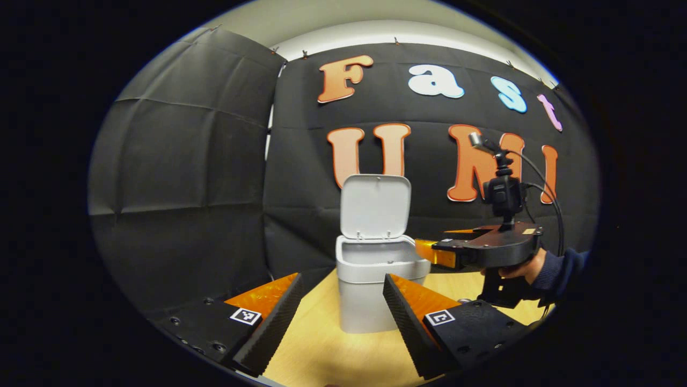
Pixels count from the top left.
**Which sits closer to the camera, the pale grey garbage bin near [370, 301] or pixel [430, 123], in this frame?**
the pale grey garbage bin near [370, 301]

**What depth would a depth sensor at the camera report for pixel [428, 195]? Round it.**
approximately 58 centimetres

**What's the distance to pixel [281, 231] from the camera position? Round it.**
approximately 74 centimetres

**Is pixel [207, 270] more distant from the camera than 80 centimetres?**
no

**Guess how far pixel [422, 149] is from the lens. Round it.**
approximately 57 centimetres

